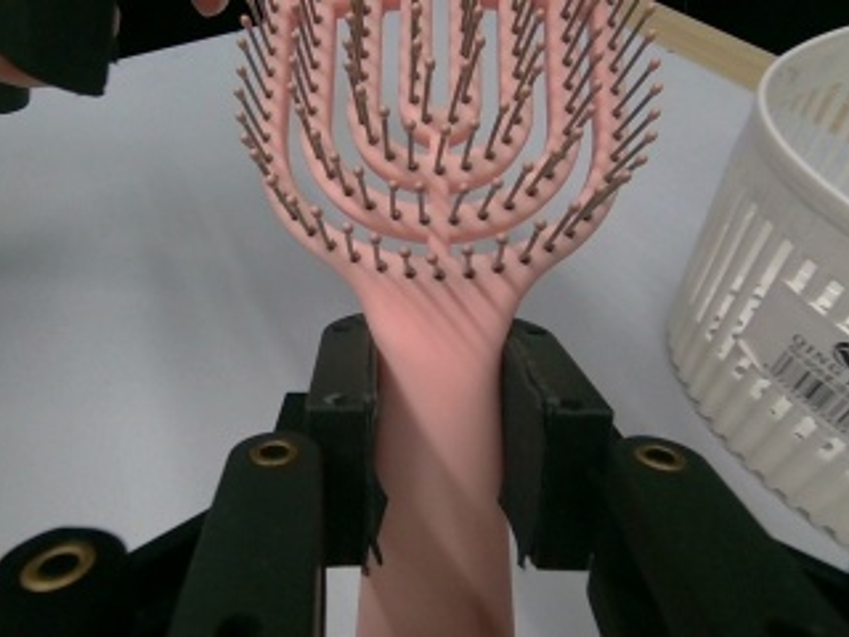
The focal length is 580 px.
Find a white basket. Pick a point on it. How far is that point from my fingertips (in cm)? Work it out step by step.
Where the fingertips would meet: pixel (421, 362), depth ≈ 11.2 cm
White basket: pixel (805, 322), depth ≈ 15.1 cm
Ahead = object depth − fingertip depth = 15.1 − 11.2 = 3.9 cm
Right of the fingertips ≈ 10.5 cm
Down from the fingertips ≈ -0.8 cm
Distance = √(ahead² + right² + down²) = √(3.9² + 10.5² + (-0.8)²) = 11.2 cm
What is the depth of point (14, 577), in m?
0.053
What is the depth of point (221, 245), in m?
0.285
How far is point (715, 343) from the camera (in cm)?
18.9
